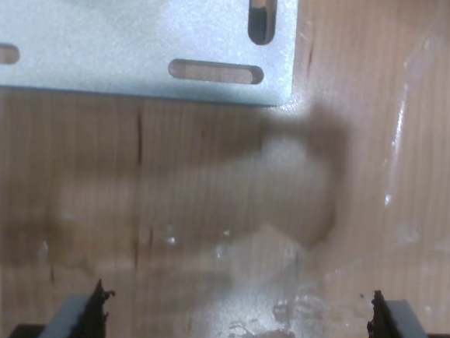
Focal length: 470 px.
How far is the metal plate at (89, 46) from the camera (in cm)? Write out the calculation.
Real size ≈ 8.5 cm
Edge pixels: (19, 52), (294, 52)
Size in pixels = 294 - 19 = 275 px
Distance = focal length × real size / size in pixels = 470 × 8.5 / 275 = 14.5 cm
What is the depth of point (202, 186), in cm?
16.4
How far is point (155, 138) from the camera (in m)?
0.16
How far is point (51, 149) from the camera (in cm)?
15.3
